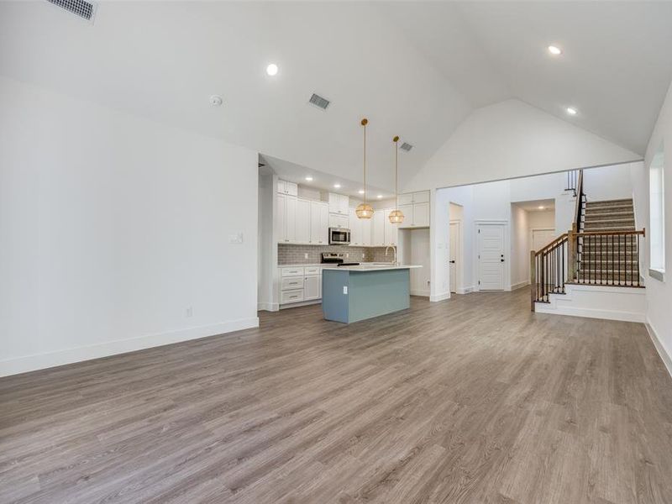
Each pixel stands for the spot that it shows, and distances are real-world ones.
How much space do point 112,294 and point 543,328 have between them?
610 cm

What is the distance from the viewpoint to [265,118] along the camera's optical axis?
4.77 metres

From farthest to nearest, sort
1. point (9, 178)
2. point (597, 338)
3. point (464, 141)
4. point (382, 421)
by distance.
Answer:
1. point (464, 141)
2. point (597, 338)
3. point (9, 178)
4. point (382, 421)

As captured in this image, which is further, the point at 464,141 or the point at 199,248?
the point at 464,141

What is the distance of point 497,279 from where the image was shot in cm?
985

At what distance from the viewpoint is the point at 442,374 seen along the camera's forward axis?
3048 mm

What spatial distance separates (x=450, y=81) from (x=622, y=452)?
604 centimetres

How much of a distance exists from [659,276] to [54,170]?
6865mm

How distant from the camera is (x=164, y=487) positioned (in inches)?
64.8

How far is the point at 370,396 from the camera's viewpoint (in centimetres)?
262

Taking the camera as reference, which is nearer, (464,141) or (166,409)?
(166,409)

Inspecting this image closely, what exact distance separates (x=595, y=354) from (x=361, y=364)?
2821 mm

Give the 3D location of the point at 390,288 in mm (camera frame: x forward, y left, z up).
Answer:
(6224, -1102, -733)

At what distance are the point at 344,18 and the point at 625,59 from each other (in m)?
3.14

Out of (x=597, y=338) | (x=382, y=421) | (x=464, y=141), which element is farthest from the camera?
(x=464, y=141)

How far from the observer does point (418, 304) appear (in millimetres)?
7262

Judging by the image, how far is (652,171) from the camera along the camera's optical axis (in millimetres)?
4312

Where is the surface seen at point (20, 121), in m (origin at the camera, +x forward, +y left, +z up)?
(3.33, 3.16, 1.31)

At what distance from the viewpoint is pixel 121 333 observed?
154 inches

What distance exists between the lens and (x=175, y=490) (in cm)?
161

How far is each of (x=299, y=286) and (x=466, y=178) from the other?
4526 millimetres

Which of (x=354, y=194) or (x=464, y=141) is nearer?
(x=464, y=141)

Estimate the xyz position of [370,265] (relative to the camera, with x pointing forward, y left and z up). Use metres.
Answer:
(6.79, -0.76, -0.30)
